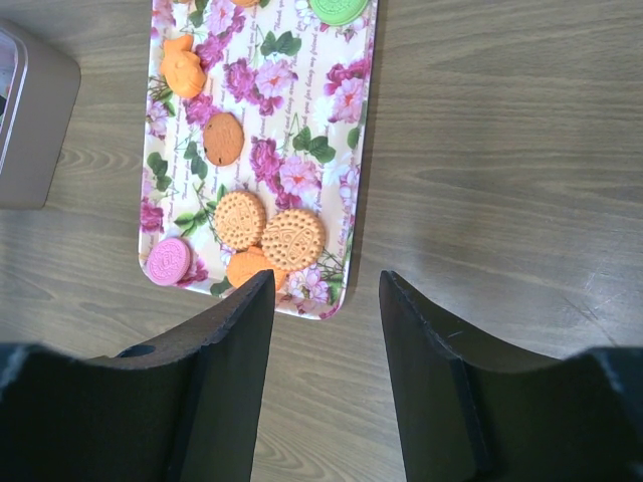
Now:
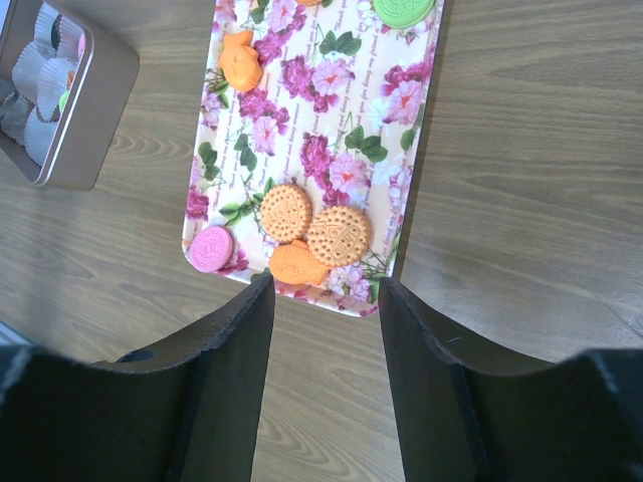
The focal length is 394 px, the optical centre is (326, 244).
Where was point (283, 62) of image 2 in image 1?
[226, 66]
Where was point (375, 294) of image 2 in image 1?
[336, 295]
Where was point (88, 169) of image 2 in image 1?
[37, 187]
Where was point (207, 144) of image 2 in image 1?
[156, 154]
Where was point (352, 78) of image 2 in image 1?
[295, 79]
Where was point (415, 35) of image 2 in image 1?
[353, 32]
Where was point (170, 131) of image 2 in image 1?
[118, 142]
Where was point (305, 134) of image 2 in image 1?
[253, 138]
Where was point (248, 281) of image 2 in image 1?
[207, 291]
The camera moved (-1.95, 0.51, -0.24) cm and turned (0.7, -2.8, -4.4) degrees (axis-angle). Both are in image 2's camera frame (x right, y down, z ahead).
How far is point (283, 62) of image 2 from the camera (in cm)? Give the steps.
Same point in image 1: (226, 66)
Lens distortion: small
Without the rotation = (226, 66) rotated by (-0.7, 2.8, 4.4) degrees = (260, 67)
Disparity in x = 260 - 283 = -23 px
Pixels from centre = 260 - 326 = -66 px
Depth = (focal length × move right - pixels from centre × move ahead) / disparity = (394 × (-1.95) - (-66) × (-0.24)) / (-23) = (-768.3 - 15.84) / (-23) = -784.14 / (-23) = 34.1 cm
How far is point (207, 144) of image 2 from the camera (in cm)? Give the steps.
Same point in image 1: (156, 154)
Lens distortion: small
Without the rotation = (156, 154) rotated by (-0.7, 2.8, 4.4) degrees = (186, 149)
Disparity in x = 186 - 207 = -21 px
Pixels from centre = 186 - 326 = -140 px
Depth = (focal length × move right - pixels from centre × move ahead) / disparity = (394 × (-1.95) - (-140) × (-0.24)) / (-21) = (-768.3 - 33.6) / (-21) = -801.9 / (-21) = 38.2 cm
